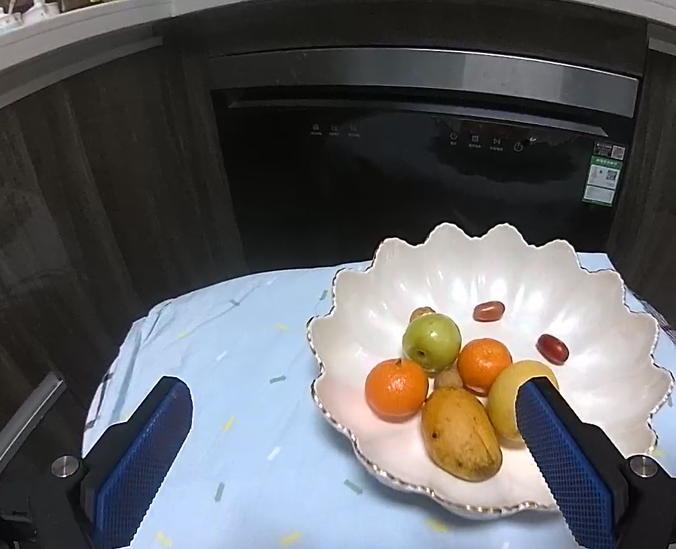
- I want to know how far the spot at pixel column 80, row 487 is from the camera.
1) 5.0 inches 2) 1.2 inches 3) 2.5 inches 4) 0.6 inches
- 3
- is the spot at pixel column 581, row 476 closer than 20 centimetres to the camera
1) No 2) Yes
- 2
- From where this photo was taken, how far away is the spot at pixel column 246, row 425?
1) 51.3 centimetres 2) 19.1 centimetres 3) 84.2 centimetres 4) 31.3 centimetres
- 4
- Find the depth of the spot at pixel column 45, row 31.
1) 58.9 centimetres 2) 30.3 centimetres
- 2
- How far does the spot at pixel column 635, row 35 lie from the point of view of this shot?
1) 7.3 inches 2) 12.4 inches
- 2
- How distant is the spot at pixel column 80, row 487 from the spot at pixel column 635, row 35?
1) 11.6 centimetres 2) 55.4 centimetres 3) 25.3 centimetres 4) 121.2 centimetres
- 2
